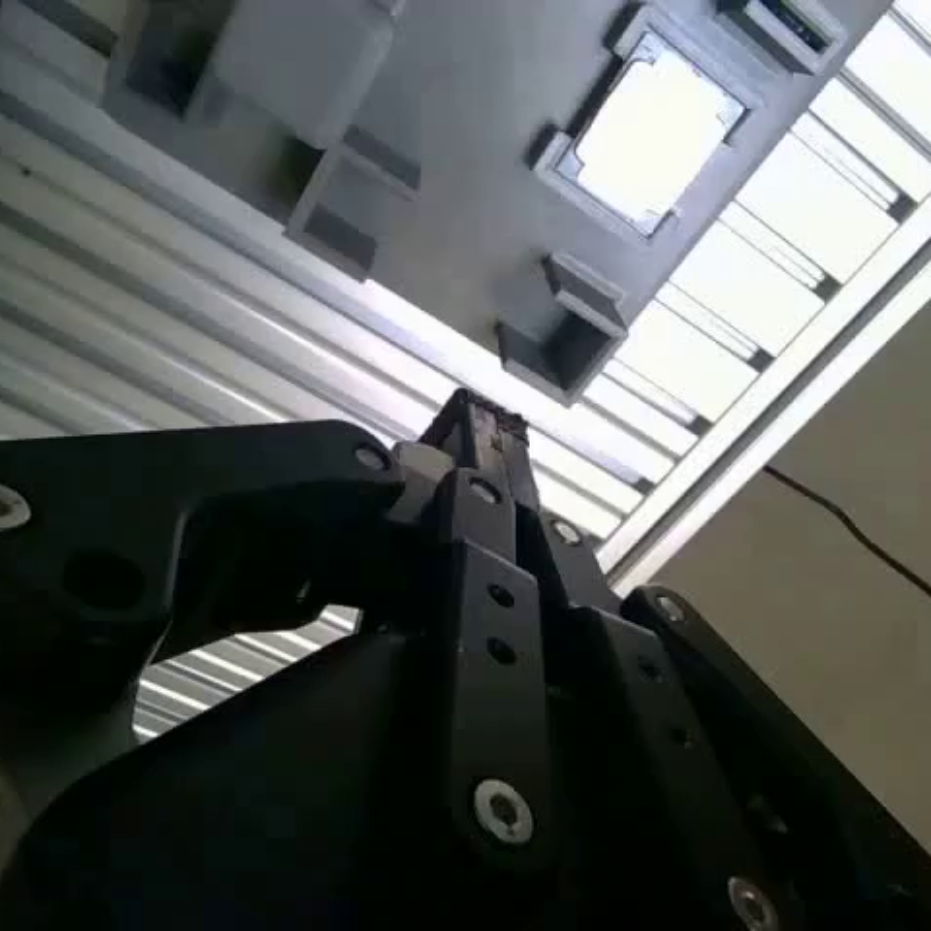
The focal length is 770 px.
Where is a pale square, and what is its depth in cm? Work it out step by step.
Position in the image: (652, 134)
Opposite edges: (606, 102), (700, 170)
Apparent size = √((700 - 606)² + (170 - 102)²) = 116 px
Real size ≈ 4.3 cm
Depth = focal length · real size / apparent size = 770 · 4.3 / 116 = 28.5 cm
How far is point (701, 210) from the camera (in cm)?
29.8
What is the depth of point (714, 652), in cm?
10.9
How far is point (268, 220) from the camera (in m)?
0.30
